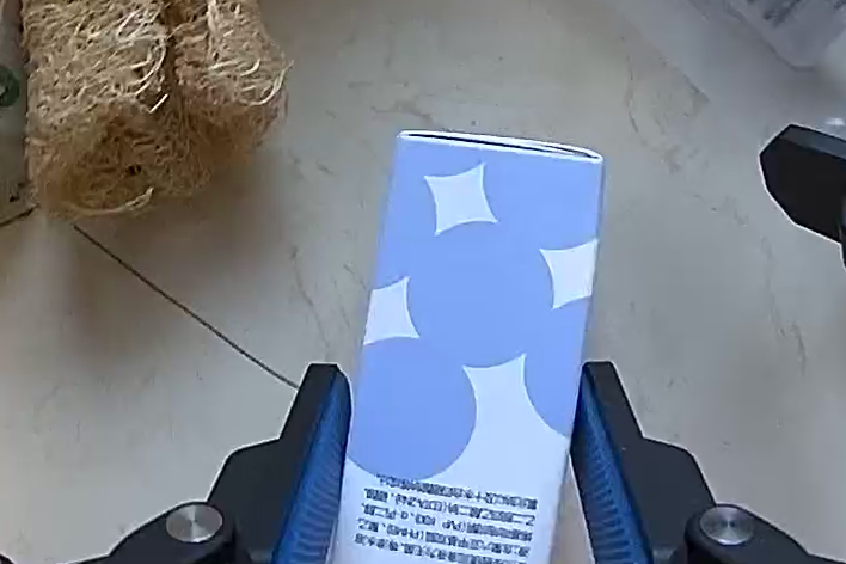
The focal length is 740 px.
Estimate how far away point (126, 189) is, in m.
0.123
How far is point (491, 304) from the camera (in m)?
0.108
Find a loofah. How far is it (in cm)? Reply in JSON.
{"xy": [155, 68], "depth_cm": 10.8}
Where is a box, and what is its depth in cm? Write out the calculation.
Pixel: (488, 240)
Endpoints: (349, 438), (565, 468)
Apparent span = √((565 - 349)² + (468 - 438)²) = 218 px
True span ≈ 3.2 cm
Depth = focal length · true span / apparent span = 740 · 3.2 / 218 = 10.9 cm
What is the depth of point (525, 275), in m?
0.109
